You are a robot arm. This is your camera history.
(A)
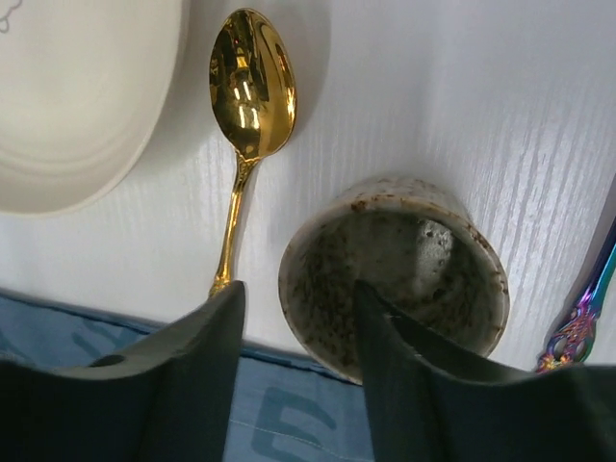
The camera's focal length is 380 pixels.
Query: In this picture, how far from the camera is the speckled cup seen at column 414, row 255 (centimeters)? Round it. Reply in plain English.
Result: 14 centimeters or so.
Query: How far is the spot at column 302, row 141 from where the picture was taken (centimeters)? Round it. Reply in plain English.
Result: Depth: 14 centimeters.
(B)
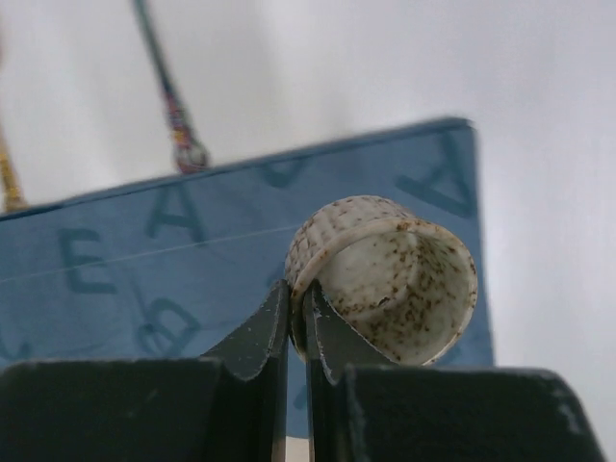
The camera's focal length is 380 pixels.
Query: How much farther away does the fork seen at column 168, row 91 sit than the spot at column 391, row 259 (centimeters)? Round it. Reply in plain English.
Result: 9 centimeters behind.
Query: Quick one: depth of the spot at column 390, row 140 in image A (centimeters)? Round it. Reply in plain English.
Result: 13 centimeters from the camera.
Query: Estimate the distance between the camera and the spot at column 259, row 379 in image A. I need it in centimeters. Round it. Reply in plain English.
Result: Estimated at 20 centimeters.
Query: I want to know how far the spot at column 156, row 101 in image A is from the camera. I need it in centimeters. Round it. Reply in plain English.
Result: Close to 15 centimeters.
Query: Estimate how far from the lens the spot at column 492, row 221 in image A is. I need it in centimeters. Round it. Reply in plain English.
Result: 14 centimeters from the camera.
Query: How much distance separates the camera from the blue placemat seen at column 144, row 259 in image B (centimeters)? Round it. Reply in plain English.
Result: The camera is 30 centimeters from the blue placemat seen at column 144, row 259 in image B.
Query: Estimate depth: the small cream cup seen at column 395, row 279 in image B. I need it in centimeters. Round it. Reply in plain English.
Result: Looks like 17 centimeters.
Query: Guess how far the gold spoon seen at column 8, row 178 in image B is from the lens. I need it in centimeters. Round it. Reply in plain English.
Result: I'd say 29 centimeters.
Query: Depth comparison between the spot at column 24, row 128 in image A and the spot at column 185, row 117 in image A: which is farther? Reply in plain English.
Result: The spot at column 24, row 128 in image A is the more distant one.
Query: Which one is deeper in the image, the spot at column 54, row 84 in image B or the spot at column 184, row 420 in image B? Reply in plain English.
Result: The spot at column 54, row 84 in image B, I'd say.
